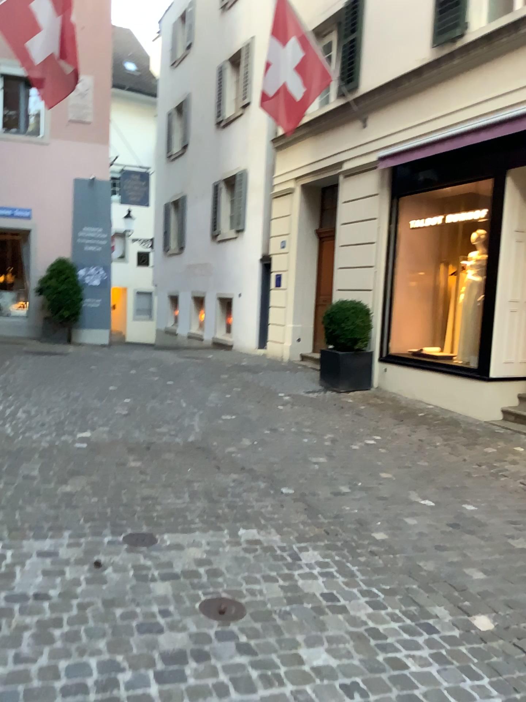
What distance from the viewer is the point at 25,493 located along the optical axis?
359cm

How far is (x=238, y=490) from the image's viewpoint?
4137 millimetres

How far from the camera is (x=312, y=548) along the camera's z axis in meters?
3.29

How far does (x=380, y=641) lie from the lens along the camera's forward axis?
244 centimetres

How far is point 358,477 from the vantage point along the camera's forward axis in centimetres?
477

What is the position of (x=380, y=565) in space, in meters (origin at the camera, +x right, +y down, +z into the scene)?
(0.65, 1.21, 3.19)

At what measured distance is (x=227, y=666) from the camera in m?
2.15

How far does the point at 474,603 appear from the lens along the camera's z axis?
2.89 m

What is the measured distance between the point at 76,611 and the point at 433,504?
2789 mm

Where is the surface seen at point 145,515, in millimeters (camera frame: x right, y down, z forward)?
(-699, 1030, 3484)

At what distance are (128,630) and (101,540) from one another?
0.85 meters

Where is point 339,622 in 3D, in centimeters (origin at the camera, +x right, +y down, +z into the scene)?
(34, 122, 255)

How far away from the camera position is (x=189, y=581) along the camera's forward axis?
108 inches

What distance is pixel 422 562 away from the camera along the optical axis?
10.8 ft
